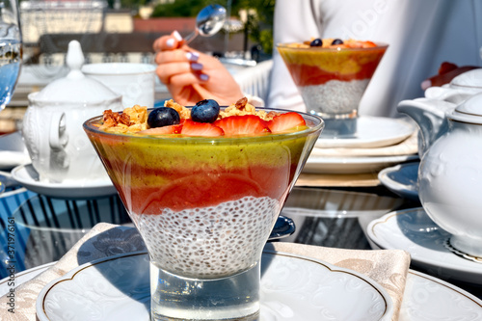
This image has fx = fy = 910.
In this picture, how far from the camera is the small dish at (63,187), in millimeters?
approx. 989 millimeters
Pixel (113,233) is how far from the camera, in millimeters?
approx. 877 millimeters
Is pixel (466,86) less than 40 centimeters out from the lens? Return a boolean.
false
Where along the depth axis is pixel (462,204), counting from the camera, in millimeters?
approx. 859 millimeters
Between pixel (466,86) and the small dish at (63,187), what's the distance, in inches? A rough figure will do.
approx. 18 inches
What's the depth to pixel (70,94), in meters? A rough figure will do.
approx. 1.02 meters
